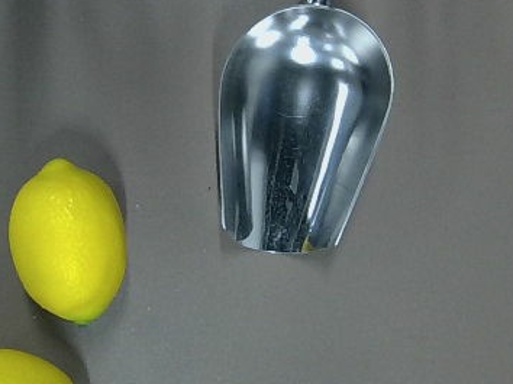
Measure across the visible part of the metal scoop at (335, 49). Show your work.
Physical size ≈ 7.9 cm
Opposite edges: (257, 23), (391, 68)
Apparent size = sqrt((391 - 257)^2 + (68 - 23)^2) = 141 px
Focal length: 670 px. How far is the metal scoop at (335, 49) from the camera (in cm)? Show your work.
Depth = focal length * physical size / apparent size = 670 * 7.9 / 141 = 37.5 cm
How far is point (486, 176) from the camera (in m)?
0.417
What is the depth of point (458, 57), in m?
0.416
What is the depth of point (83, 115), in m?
0.413
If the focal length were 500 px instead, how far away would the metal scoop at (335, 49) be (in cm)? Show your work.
Depth = focal length * physical size / apparent size = 500 * 7.9 / 141 = 28.0 cm
